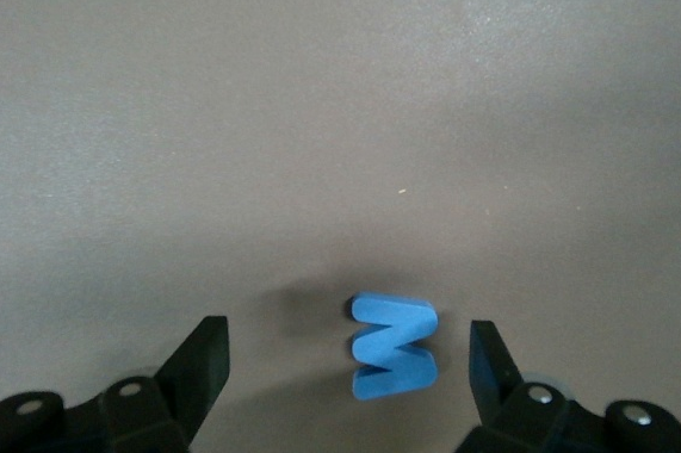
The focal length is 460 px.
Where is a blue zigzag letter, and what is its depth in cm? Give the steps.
Location: (400, 366)
Edge pixels: (394, 296), (394, 392)
Size in pixels = 392 − 296 = 96 px
True size ≈ 3.6 cm
Depth = focal length × true size / size in pixels = 460 × 3.6 / 96 = 17.2 cm
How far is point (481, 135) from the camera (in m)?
0.173
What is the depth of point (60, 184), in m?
0.164
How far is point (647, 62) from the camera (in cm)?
17.5
